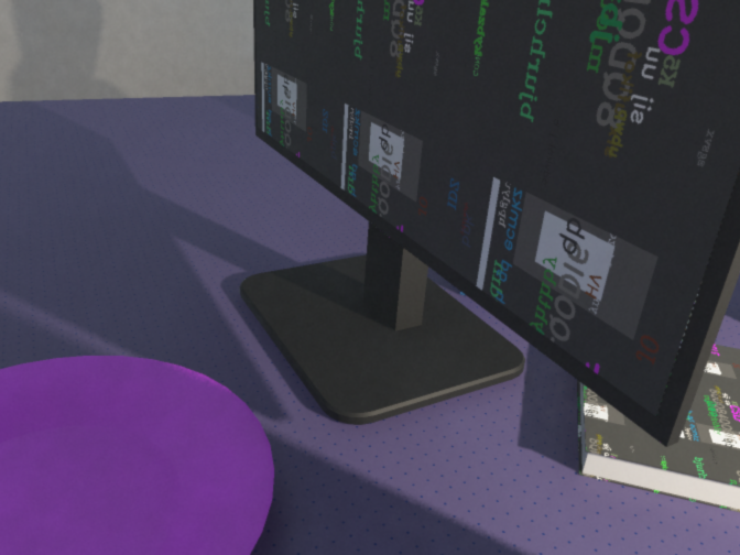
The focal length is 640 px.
**Question:** Guess how far the monitor at pixel x=525, y=187 is from the lens.
**Answer:** Roughly 341 millimetres.

**Question:** How far is the point at x=326, y=147 from where the picture was taken?
**Answer:** Roughly 549 millimetres.

**Question:** Check whether the distance from the camera to the point at x=298, y=308 is below 220 millimetres. True or false?
**Answer:** False.

**Question:** Measured from the camera, is the point at x=249, y=203 farther than the point at x=85, y=391? True or false?
**Answer:** True.

